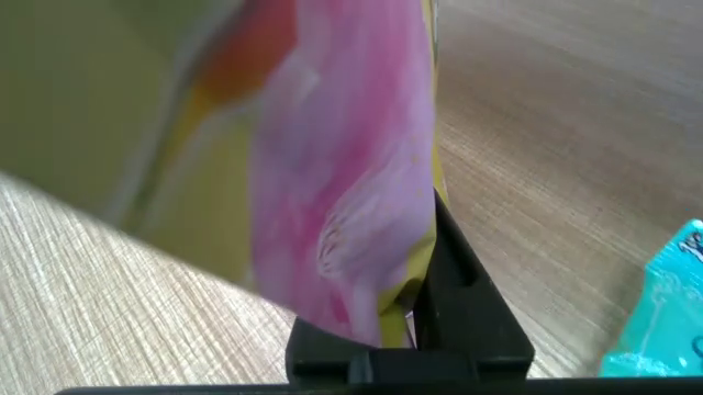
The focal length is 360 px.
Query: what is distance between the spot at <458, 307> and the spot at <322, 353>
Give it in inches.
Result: about 1.2 inches
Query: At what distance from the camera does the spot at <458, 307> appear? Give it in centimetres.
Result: about 7.5 centimetres
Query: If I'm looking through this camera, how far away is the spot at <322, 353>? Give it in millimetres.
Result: about 71 millimetres
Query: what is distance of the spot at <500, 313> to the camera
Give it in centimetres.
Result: about 7.4 centimetres
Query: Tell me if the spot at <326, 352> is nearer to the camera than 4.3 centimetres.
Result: no
